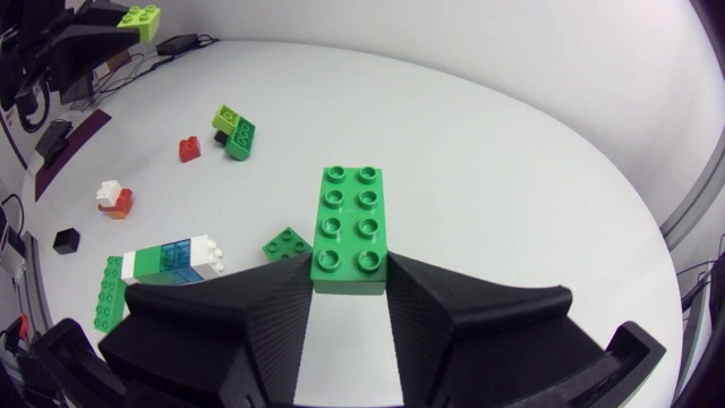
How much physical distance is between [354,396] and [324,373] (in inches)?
1.21

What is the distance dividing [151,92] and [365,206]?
0.769m

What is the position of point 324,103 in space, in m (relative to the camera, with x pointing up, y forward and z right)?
(0.150, 0.426, -0.048)

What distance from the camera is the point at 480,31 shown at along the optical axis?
17.52 inches

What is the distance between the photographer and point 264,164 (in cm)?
32.2

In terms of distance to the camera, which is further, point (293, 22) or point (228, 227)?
point (293, 22)

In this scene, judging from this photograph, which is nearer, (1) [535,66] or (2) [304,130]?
(2) [304,130]

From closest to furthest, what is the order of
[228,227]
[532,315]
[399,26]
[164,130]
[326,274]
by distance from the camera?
[532,315] → [326,274] → [228,227] → [164,130] → [399,26]

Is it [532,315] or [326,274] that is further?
[326,274]

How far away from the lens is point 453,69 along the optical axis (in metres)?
0.549

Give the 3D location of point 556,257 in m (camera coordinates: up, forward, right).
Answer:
(-0.081, 0.231, 0.246)

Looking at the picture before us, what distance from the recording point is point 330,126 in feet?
1.246

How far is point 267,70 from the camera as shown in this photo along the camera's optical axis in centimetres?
53.6

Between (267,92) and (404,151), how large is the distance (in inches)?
11.70

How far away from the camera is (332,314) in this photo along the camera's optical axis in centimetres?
20.4

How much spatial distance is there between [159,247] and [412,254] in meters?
0.257

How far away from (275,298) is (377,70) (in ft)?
1.831

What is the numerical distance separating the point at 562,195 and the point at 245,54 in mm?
827

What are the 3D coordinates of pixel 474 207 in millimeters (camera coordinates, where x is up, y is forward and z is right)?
(-20, 282, 144)

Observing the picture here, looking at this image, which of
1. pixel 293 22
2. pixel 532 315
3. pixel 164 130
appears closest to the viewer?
pixel 532 315

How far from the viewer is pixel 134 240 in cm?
23.5

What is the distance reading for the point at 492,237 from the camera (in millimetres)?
254

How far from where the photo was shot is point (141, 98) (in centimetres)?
51.5
